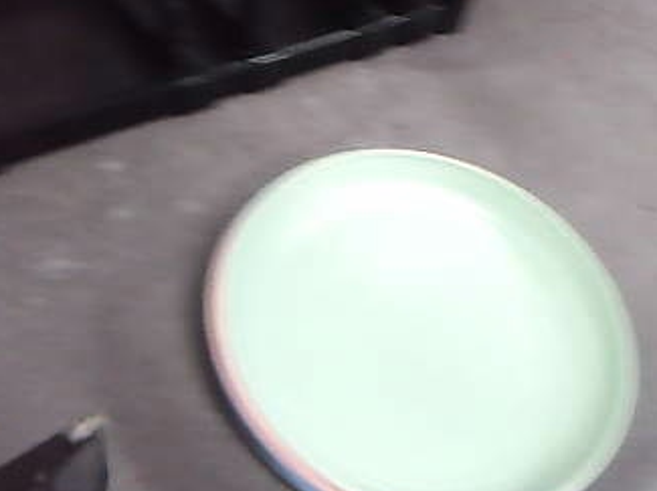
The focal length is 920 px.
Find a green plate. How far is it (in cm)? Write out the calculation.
Position in the image: (421, 340)
Endpoints: (227, 235), (617, 447)
Size in the image = √((617 − 227)² + (447 − 235)²) = 444 px
Physical size ≈ 21.6 cm
Distance from the camera = focal length × physical size ÷ size in the image = 920 × 21.6 ÷ 444 = 44.8 cm
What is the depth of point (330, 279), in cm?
47.3
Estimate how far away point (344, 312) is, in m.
0.465
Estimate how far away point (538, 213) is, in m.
0.519
